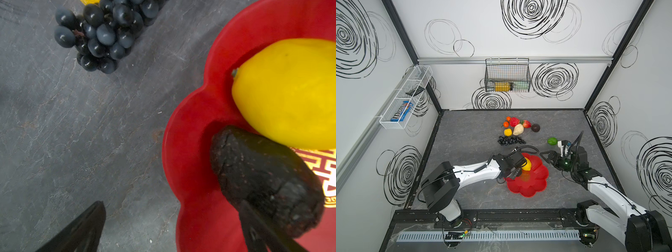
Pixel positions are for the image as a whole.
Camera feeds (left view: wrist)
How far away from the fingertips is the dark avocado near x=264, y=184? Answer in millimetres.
59 millimetres
